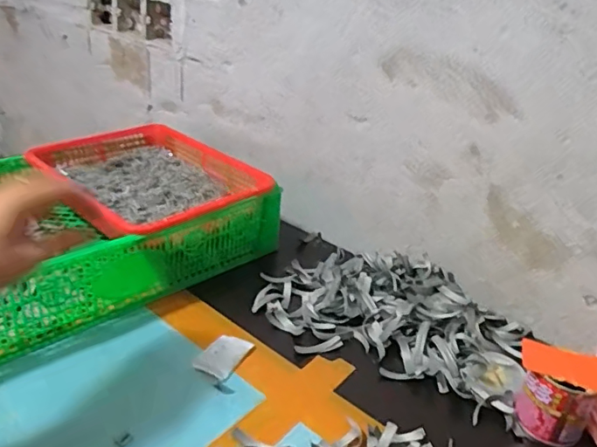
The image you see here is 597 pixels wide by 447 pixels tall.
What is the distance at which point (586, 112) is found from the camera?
54.9 centimetres

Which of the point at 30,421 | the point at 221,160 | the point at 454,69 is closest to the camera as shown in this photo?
the point at 30,421

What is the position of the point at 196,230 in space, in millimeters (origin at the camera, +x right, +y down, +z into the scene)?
(-127, 8, 662)

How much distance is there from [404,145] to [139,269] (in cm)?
36.9

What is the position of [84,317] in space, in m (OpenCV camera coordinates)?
(-0.236, 0.104, 0.593)

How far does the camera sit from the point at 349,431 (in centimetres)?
49.0

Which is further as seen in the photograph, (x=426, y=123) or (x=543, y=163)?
(x=426, y=123)

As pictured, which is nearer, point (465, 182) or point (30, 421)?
point (30, 421)

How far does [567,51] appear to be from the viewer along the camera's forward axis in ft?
1.790

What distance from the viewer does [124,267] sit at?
2.003 ft

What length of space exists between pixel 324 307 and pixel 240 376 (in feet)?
0.513

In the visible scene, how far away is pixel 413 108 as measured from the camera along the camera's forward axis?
0.677 metres

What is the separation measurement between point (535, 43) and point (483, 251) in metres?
0.254

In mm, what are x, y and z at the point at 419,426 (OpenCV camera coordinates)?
(116, 195, 504)

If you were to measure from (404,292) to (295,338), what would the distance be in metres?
0.144

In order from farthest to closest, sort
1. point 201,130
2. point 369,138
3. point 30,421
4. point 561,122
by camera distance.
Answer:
point 201,130, point 369,138, point 561,122, point 30,421

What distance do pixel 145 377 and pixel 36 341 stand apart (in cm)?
12.5

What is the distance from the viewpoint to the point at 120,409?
49.2 centimetres

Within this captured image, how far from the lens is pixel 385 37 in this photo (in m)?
0.674

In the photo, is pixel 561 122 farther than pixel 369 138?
No

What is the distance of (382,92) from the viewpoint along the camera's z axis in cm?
69.9

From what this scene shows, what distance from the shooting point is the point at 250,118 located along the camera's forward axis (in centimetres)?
87.0

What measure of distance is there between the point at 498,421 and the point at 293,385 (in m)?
0.209
